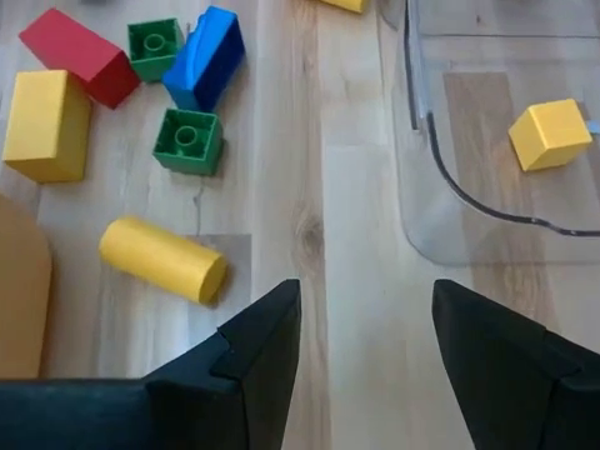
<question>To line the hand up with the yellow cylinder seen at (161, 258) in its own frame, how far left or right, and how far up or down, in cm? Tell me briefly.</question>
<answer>Shift 10.0 cm to the left and 3.3 cm down.</answer>
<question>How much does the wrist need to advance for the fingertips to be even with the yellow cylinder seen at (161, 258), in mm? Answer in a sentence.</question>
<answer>Depth-wise, along the approach, the yellow cylinder seen at (161, 258) lies in front of the fingers by 100 mm.</answer>
